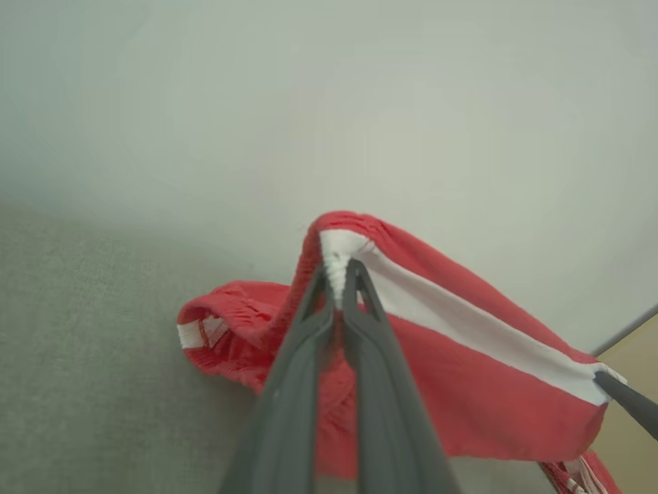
Operator: Using depth, how far is pixel (124, 339) from pixel (54, 436)? Tell me briefly.
Robot: approx 6.7 centimetres
Operator: Estimate the distance between the camera and pixel (397, 66). Tell me briefly.
Robot: Roughly 40.4 centimetres.
Operator: What is the depth value of pixel (323, 173)? Tell me briefly.
Robot: Depth: 45.5 centimetres.
Operator: What's the depth to pixel (624, 54)? Tell me briefly.
Robot: Roughly 47.4 centimetres.
Operator: I'd like to know the distance between pixel (397, 66) and pixel (637, 214). Tell me briefly.
Robot: Close to 69.9 centimetres.
Operator: whether pixel (124, 339) is farther from the viewer than pixel (16, 40)
Robot: nope
